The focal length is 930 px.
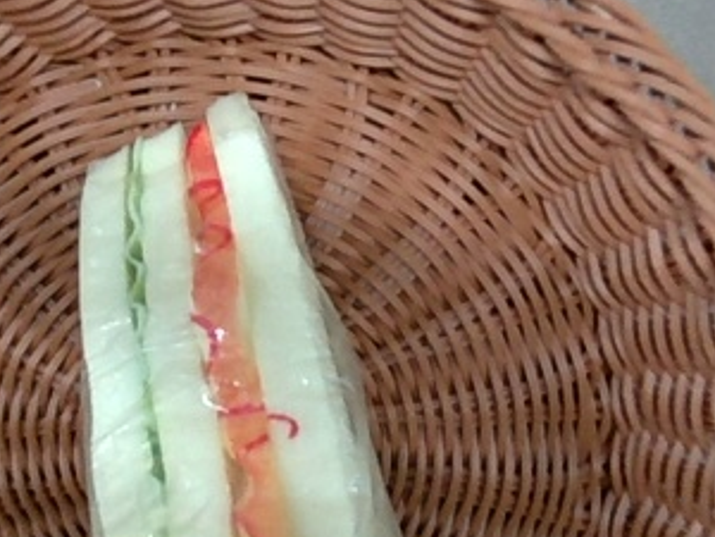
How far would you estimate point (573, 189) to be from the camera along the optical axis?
9.52 inches

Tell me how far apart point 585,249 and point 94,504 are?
0.471 ft

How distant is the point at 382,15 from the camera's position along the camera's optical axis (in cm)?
22.8

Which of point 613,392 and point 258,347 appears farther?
point 613,392

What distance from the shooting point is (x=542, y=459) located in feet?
0.865

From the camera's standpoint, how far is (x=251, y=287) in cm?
19.0

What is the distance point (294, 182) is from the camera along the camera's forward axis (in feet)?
0.828

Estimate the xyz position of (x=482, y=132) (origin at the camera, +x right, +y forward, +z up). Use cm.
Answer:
(3.3, 24.8, 3.5)

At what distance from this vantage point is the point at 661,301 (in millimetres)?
236

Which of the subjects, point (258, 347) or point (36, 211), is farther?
point (36, 211)

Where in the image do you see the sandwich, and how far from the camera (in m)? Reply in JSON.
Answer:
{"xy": [237, 495], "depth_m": 0.168}

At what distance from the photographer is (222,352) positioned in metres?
0.182

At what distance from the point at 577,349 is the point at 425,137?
72 millimetres

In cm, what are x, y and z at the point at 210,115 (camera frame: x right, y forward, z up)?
(-3.5, 21.8, 3.6)

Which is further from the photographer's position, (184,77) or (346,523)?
(184,77)

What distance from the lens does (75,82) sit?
0.810 feet

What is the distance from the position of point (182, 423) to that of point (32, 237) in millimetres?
105

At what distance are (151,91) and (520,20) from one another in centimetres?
9.9
